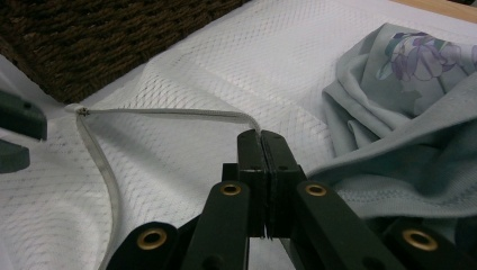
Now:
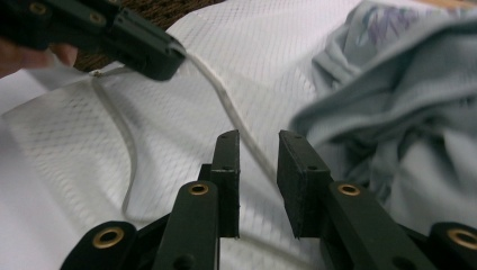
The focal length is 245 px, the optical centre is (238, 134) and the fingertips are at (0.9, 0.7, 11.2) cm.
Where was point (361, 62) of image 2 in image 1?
[384, 100]
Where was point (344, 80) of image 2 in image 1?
[364, 120]
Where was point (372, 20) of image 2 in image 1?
[398, 52]
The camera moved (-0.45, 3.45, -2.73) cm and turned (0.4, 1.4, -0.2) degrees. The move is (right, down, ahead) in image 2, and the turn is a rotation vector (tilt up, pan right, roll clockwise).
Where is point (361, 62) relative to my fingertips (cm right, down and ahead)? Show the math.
Match in image 1: (384, 100)
Lens distortion: small
With the camera's turn undone = (384, 100) rotated by (-0.4, -1.4, 0.2) degrees = (376, 103)
Disparity in y = 103 − 62 = 41 px
Pixels from centre = 103 − 134 = -31 px
Depth = (focal length × move down − pixels from centre × move ahead) ÷ disparity = (245 × 3.45 − (-31) × (-2.73)) ÷ 41 = (845.25 − 84.63) ÷ 41 = 760.62 ÷ 41 = 18.6 cm
Right of the camera = (x − centre x) × depth ÷ focal length = (361 − 238) × 18.6 ÷ 245 = 9.3 cm
Down from the camera = (y − centre y) × depth ÷ focal length = (62 − 134) × 18.6 ÷ 245 = -5.5 cm
From the fingertips = (right, down, depth) − fingertips = (9.3, -5.5, 18.6) − (0.9, 0.7, 11.2) = (8.4, -6.2, 7.4) cm
Between the fingers? no
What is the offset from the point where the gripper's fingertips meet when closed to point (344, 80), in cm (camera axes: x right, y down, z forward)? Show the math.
Match in image 1: (364, 120)
Lens distortion: small
With the camera's turn undone = (364, 120) rotated by (-0.4, -1.4, 0.2) degrees = (357, 122)
Disparity in y = 122 − 80 = 42 px
Pixels from centre = 122 − 134 = -12 px
Depth = (focal length × move down − pixels from centre × move ahead) ÷ disparity = (245 × 3.45 − (-12) × (-2.73)) ÷ 42 = (845.25 − 32.76) ÷ 42 = 812.49 ÷ 42 = 19.3 cm
Right of the camera ≈ 8.5 cm
Down from the camera ≈ -4.3 cm
From the fingertips = (right, down, depth) − fingertips = (8.5, -4.3, 19.3) − (0.9, 0.7, 11.2) = (7.6, -5.0, 8.1) cm
Between the fingers? no
